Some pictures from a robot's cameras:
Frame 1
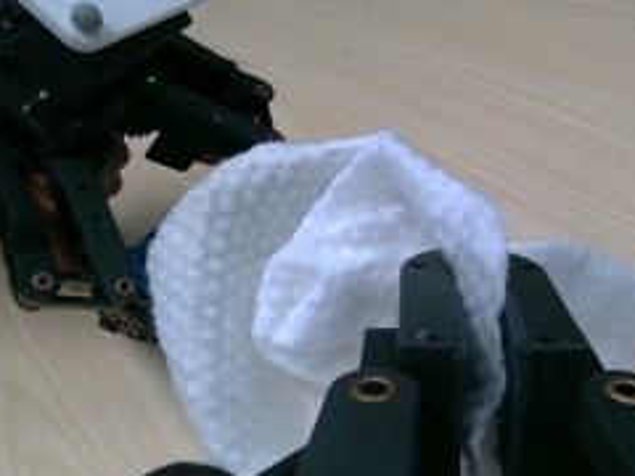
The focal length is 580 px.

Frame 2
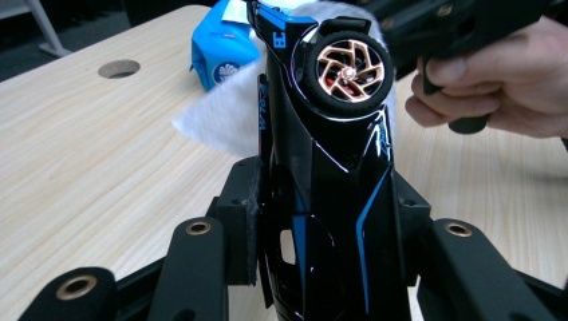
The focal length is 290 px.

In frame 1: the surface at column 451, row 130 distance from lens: 32 cm.
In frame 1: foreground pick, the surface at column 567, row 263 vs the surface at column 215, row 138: The surface at column 567, row 263.
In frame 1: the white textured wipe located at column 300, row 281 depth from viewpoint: 12 cm.
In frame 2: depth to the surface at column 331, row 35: 7 cm.
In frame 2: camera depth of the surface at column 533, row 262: 21 cm.
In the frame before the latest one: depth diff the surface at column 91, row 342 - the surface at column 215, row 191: 14 cm.
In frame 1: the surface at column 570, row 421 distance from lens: 7 cm.
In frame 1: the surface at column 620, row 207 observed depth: 24 cm.
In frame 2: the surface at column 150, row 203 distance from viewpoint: 23 cm.
